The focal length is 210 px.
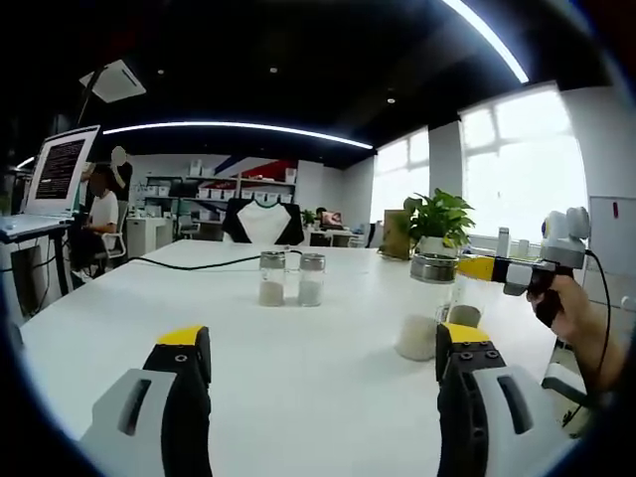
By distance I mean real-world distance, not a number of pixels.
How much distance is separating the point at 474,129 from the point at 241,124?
3672 millimetres

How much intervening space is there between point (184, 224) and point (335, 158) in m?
4.062

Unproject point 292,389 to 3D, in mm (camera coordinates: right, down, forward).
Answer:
(-29, 135, 148)

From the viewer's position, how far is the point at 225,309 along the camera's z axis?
0.946 ft

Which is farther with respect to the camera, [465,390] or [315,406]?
[315,406]

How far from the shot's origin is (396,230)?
1.021 metres

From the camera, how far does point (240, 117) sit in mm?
3140

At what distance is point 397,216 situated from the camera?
3.313 ft

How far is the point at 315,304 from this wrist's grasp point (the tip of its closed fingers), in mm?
238

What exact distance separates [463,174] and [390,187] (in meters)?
1.685

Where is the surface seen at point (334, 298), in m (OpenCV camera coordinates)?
(0.018, 0.123, 0.401)

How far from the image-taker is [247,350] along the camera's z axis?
0.198 meters

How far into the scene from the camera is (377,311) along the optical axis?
34.7 centimetres

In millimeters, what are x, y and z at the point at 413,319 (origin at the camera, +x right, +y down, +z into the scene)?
(97, 92, 203)

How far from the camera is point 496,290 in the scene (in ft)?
1.493

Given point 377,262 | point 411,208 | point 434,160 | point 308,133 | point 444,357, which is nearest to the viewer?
point 444,357

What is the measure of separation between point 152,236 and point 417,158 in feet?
14.738

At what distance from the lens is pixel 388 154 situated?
386.0cm

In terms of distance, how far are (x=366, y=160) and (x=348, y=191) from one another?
99.1 cm

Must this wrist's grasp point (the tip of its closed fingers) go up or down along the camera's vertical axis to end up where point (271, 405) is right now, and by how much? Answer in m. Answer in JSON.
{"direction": "down", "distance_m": 0.085}

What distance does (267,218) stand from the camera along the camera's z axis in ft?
3.924

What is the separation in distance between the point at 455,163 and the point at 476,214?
2.470 feet

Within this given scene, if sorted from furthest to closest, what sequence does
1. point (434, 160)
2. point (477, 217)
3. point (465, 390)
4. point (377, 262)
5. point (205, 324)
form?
point (434, 160) → point (477, 217) → point (377, 262) → point (205, 324) → point (465, 390)

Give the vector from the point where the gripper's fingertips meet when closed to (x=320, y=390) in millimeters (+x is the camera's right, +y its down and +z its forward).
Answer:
(-2, 87, 26)

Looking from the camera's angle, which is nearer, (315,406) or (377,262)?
(315,406)

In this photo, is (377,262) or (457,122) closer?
(377,262)

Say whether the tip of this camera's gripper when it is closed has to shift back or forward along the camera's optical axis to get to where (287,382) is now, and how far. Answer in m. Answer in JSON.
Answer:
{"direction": "forward", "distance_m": 0.033}
